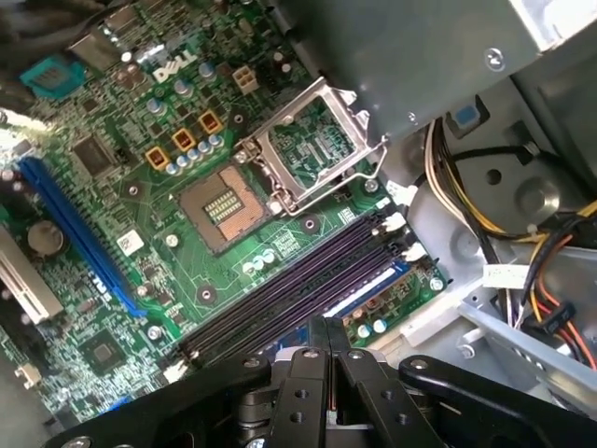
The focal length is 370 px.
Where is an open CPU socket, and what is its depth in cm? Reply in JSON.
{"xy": [225, 201], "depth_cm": 21.8}
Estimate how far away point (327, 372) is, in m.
0.104
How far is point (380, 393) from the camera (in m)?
0.090
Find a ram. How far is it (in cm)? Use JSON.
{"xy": [369, 288], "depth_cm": 19.6}
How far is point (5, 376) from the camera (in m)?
0.213
